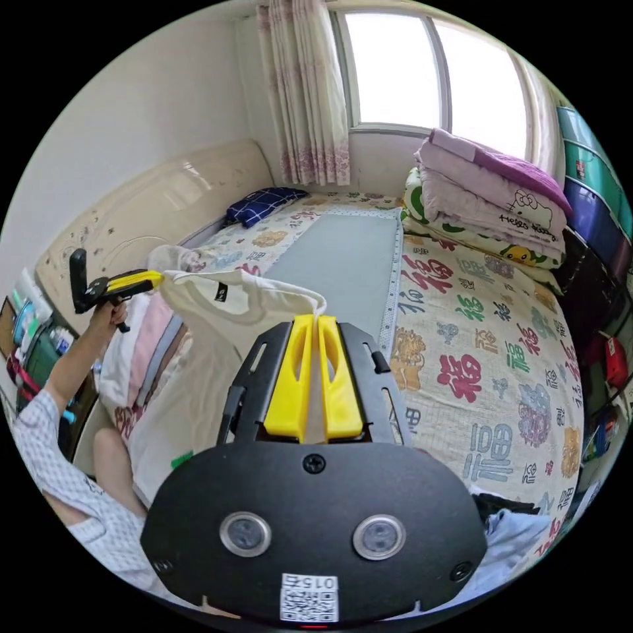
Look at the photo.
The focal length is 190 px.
Q: How far into the scene is the surface at (202, 434), counting from the camera in mm?
A: about 366 mm
Q: i need the depth for the surface at (404, 241)
(in mm)
A: about 871 mm
Q: What's the distance from my viewpoint to the surface at (391, 221) in mm?
A: about 1005 mm
Q: So how far away from us is the surface at (342, 238) in this picture in mm?
A: about 915 mm
Q: What's the camera depth reading for the surface at (159, 320) in mm?
A: about 550 mm
Q: what's the real distance the surface at (302, 232) to the surface at (159, 320)
(in mm)
A: about 877 mm
Q: Tell me the distance from the camera to the surface at (369, 211). (in mm)
A: about 1166 mm
